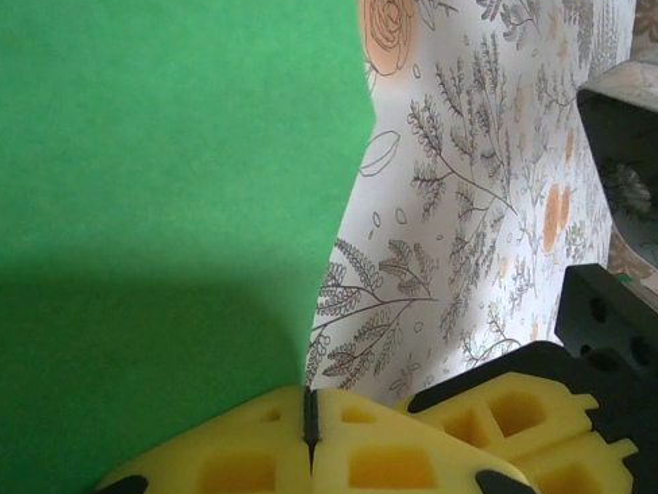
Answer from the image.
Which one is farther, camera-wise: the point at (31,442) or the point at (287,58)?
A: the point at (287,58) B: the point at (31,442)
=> A
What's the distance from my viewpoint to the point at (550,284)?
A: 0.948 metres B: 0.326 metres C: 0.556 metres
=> B
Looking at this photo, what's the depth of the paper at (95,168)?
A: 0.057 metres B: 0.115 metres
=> A
